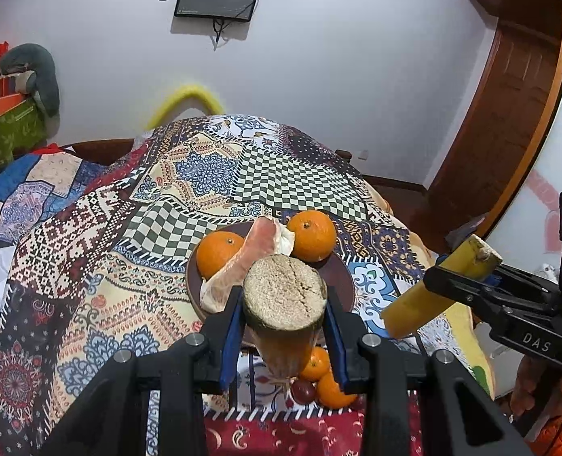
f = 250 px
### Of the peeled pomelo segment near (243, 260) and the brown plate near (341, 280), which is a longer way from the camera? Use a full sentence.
When the peeled pomelo segment near (243, 260) and the brown plate near (341, 280) are compared by camera distance, the farther is the brown plate.

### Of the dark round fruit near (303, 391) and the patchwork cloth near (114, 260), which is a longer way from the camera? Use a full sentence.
When the dark round fruit near (303, 391) and the patchwork cloth near (114, 260) are compared by camera distance, the farther is the patchwork cloth.

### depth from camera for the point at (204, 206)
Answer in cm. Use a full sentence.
Measured from the camera, the point at (204, 206) is 38.5 cm away.

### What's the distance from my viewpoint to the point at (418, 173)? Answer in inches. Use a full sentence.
The point at (418, 173) appears at a camera distance of 80.7 in.

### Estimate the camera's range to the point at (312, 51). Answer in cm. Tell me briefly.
The point at (312, 51) is at a depth of 115.7 cm.

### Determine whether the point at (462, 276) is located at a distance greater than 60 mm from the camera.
yes

